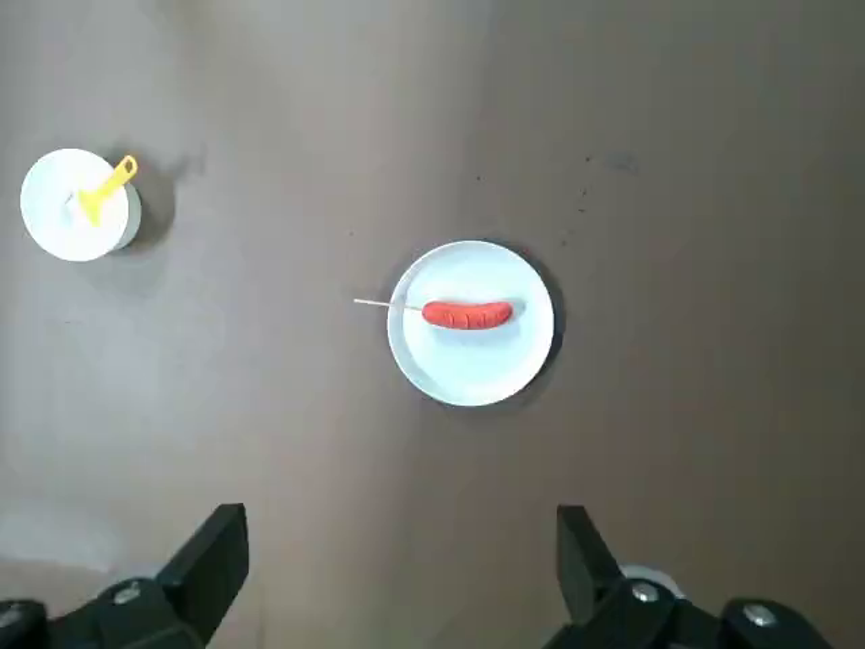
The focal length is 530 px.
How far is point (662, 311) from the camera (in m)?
0.588
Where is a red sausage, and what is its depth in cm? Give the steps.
Location: (468, 315)
Edges: (422, 315), (511, 315)
Size in pixels = 511 - 422 = 89 px
Real size ~ 9.7 cm
Distance from the camera = focal length * real size / size in pixels = 530 * 9.7 / 89 = 57.8 cm
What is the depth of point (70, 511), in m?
0.642
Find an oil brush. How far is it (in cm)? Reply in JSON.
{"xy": [108, 191], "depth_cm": 55.7}
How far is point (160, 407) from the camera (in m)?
0.624
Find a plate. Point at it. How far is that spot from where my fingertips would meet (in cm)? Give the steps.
Where the fingertips would meet: at (405, 510), depth ~ 15.6 cm
Plate: at (471, 354), depth ~ 59.9 cm
Ahead = object depth - fingertip depth = 59.9 - 15.6 = 44.3 cm
Right of the fingertips ~ 5.0 cm
Down from the fingertips ~ -2.3 cm
Total distance = sqrt(ahead**2 + right**2 + down**2) = sqrt(44.3**2 + 5.0**2 + (-2.3)**2) = 44.6 cm
